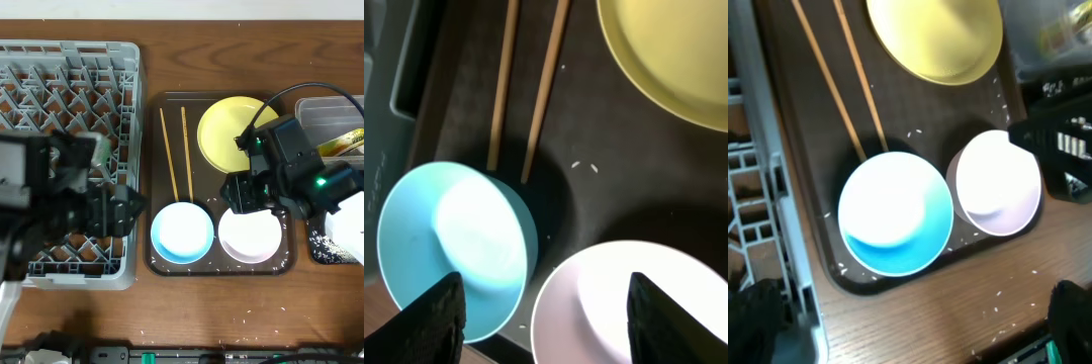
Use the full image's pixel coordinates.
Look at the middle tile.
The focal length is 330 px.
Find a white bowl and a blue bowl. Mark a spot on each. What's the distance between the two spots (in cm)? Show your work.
White bowl: pixel (591, 293), depth ≈ 22.4 cm
Blue bowl: pixel (459, 243), depth ≈ 26.1 cm
Offset in the image plane ≈ 10.3 cm
Depth offset = 26.1 − 22.4 = 3.7 cm
Distance = √(offset in the image plane² + depth offset²) = √(10.3² + 3.7²) = 10.9 cm
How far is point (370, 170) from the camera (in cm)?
25.1
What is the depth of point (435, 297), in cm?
7.9
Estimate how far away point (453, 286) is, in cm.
9.0
